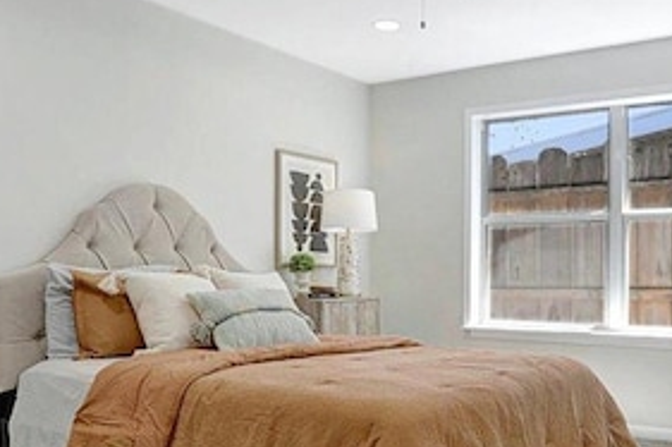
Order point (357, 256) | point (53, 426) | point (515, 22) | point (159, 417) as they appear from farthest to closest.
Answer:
1. point (357, 256)
2. point (515, 22)
3. point (53, 426)
4. point (159, 417)

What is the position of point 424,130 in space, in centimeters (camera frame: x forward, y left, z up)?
(541, -67, 67)

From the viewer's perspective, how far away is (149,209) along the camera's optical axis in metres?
4.05

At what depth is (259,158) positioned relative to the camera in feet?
15.8

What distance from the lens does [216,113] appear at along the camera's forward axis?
4.55 metres

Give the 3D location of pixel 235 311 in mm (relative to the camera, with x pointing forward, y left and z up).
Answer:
(3426, 444, -415)

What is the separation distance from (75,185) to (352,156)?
2217mm

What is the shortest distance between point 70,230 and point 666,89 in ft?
11.3

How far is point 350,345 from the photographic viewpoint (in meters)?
3.41

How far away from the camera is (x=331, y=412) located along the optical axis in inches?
85.5

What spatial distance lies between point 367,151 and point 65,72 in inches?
94.1

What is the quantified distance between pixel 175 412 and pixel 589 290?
121 inches

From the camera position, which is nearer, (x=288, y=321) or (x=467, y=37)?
(x=288, y=321)

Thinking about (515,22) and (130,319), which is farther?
(515,22)

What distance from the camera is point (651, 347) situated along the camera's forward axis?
422 cm

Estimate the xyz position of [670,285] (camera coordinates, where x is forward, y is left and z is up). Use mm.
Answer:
(4324, -2098, -388)

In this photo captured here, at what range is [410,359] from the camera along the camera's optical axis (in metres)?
3.04

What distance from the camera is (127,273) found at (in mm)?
3506

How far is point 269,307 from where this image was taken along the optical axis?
11.8 feet

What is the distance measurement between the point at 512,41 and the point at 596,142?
2.85 ft

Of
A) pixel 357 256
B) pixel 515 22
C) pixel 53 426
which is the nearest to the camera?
pixel 53 426

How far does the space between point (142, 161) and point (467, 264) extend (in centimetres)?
226
